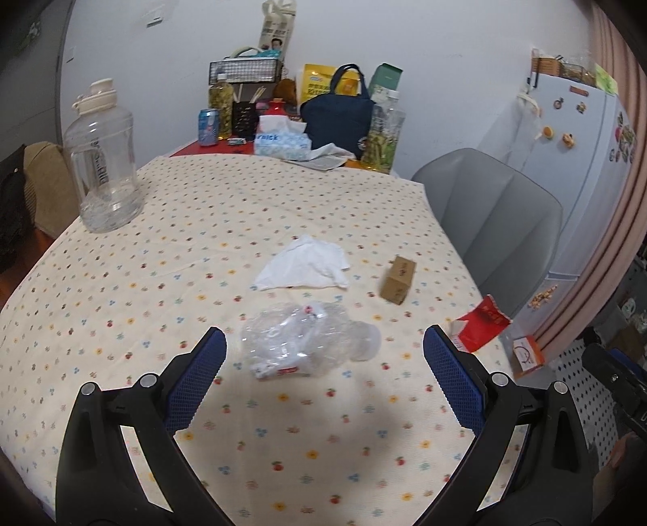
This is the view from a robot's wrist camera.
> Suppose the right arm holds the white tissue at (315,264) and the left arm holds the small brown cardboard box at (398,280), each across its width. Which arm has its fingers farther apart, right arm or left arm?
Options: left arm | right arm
right arm
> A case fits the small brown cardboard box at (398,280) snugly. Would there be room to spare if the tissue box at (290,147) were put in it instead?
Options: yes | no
no
